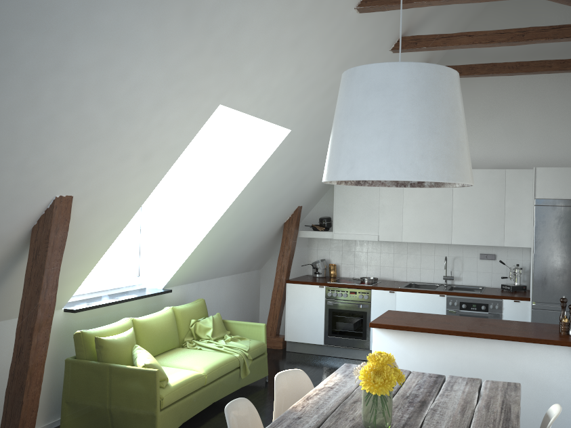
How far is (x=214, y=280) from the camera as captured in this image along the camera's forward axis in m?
7.37

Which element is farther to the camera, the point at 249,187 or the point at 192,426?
the point at 249,187

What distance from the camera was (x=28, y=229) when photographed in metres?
3.87

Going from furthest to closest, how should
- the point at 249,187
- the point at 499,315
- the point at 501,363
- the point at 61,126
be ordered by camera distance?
the point at 499,315 > the point at 249,187 > the point at 501,363 > the point at 61,126

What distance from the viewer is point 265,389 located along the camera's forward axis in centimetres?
611

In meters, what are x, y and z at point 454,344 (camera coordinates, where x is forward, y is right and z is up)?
(4.67, 1.32, -1.02)

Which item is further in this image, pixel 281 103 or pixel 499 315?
pixel 499 315

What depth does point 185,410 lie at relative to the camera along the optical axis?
192 inches

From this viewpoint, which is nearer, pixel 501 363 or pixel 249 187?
pixel 501 363

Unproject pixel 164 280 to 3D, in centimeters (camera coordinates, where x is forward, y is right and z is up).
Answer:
(633, -126, -69)

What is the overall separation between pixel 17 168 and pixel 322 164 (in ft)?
14.2

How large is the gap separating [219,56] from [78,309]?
2.44 m

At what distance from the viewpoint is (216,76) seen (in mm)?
4159

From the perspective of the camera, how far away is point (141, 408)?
14.8ft

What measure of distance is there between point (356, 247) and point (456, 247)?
132cm

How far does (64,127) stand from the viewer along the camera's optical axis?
134 inches

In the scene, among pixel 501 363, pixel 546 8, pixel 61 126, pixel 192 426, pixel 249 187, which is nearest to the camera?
pixel 61 126

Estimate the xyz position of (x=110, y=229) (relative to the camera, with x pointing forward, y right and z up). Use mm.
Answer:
(4635, -1332, -116)

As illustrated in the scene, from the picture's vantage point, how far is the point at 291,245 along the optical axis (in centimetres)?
779

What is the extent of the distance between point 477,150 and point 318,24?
3.63 meters

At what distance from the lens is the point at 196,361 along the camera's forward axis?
212 inches

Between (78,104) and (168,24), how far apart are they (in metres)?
0.68

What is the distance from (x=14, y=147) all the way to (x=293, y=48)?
227 cm
